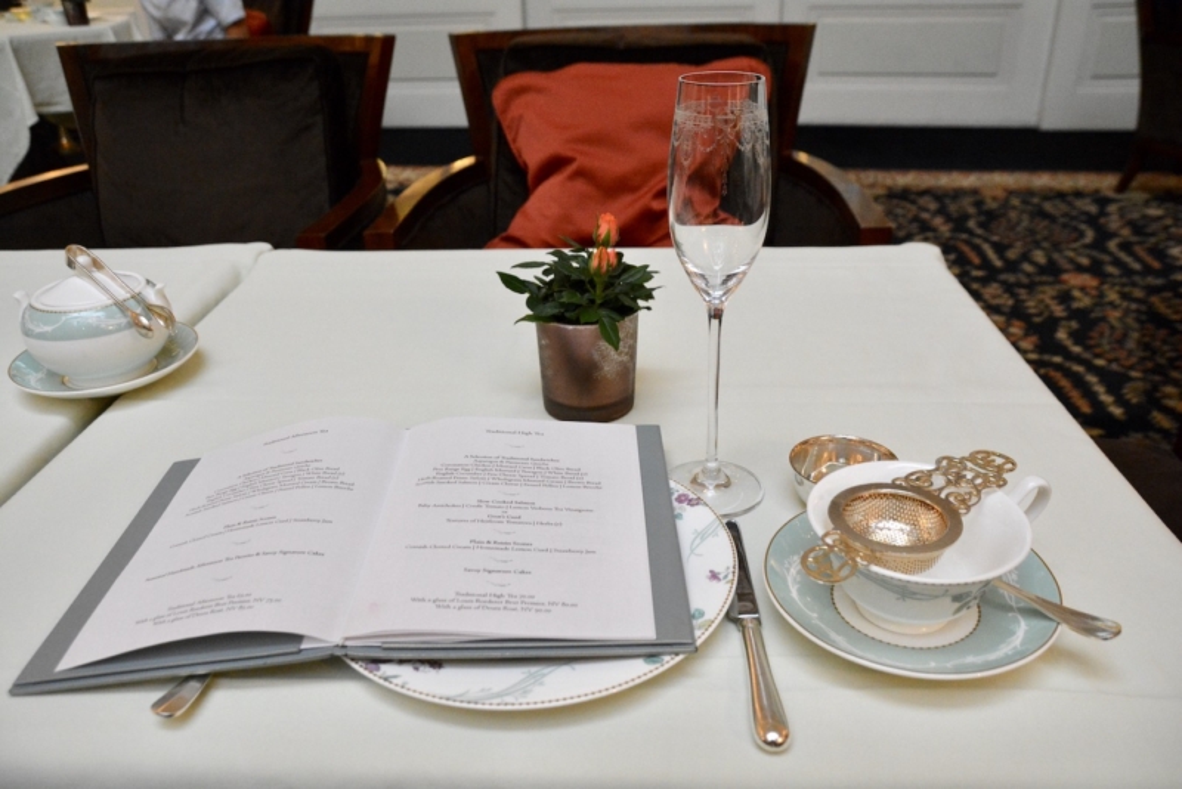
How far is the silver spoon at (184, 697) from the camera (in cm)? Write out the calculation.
Edge pixels: (158, 716), (209, 674)
Physical size across the line of sight ≈ 3.2 cm
Size in pixels = √((209 - 158)² + (716 - 674)²) = 66 px
Focal length ≈ 850 px
Depth = focal length · physical size / size in pixels = 850 · 3.2 / 66 = 41.2 cm
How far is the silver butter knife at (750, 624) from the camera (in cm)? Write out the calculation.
Edge pixels: (727, 522), (778, 751)
Physical size across the line of sight ≈ 11.3 cm
Size in pixels = √((778 - 727)² + (751 - 522)²) = 235 px
Depth = focal length · physical size / size in pixels = 850 · 11.3 / 235 = 40.9 cm
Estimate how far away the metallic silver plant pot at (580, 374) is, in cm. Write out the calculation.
Edge pixels: (587, 325), (587, 421)
Physical size across the line of sight ≈ 7.2 cm
Size in pixels = 421 - 325 = 96 px
Depth = focal length · physical size / size in pixels = 850 · 7.2 / 96 = 63.8 cm
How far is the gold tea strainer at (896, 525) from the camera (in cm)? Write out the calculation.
Edge pixels: (805, 571), (1014, 461)
Physical size across the line of sight ≈ 12.2 cm
Size in pixels = √((1014 - 805)² + (571 - 461)²) = 236 px
Depth = focal length · physical size / size in pixels = 850 · 12.2 / 236 = 43.9 cm
